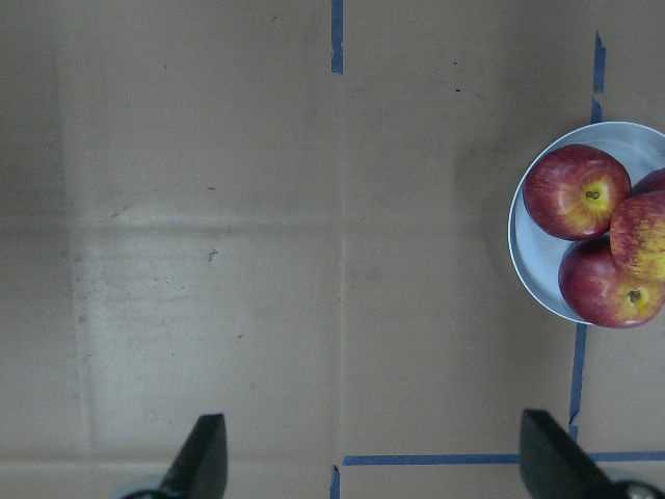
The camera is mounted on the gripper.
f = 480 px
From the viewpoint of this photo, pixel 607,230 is 38.2 centimetres away.
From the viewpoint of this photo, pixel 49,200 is 43.4 centimetres away.
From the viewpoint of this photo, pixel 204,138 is 42.9 centimetres away.
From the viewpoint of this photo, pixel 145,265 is 44.3 centimetres away.
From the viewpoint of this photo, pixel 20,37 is 41.4 centimetres away.
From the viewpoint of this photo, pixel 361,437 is 47.0 centimetres away.
